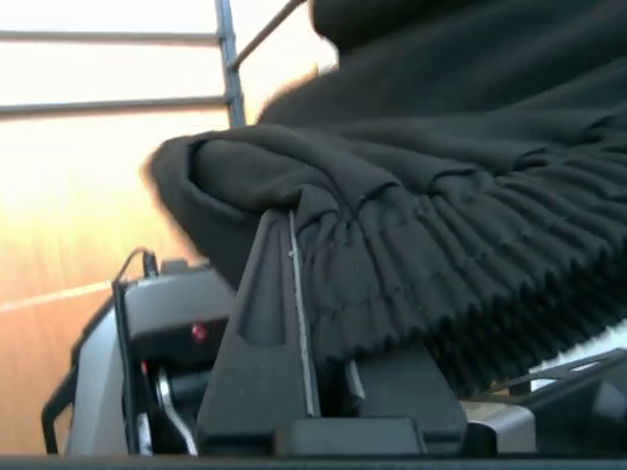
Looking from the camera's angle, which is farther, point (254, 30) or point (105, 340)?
point (254, 30)

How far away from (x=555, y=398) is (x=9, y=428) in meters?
1.068

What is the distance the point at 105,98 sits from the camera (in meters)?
0.983

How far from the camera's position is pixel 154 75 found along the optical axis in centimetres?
104.1

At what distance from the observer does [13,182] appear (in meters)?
0.899

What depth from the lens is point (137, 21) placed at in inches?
40.02

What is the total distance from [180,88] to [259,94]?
0.705ft

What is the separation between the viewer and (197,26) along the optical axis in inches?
42.90

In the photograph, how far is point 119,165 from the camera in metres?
1.005

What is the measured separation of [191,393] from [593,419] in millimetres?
702

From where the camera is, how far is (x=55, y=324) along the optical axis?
0.944 m

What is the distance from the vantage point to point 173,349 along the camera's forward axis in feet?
2.744

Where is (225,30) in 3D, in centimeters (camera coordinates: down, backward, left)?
(-54.0, -110.5, 23.4)

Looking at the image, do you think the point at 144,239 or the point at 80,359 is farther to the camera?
the point at 144,239

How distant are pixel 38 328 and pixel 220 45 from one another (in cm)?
83.9

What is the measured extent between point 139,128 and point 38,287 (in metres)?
0.448

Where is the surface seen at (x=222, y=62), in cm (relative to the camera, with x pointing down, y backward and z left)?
(-46.2, -111.9, 24.4)

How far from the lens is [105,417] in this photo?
2.497 ft

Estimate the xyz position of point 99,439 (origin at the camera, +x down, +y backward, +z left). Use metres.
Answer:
(0.383, -0.758, 0.399)

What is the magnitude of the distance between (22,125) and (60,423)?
2.131ft

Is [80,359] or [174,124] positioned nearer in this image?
[80,359]
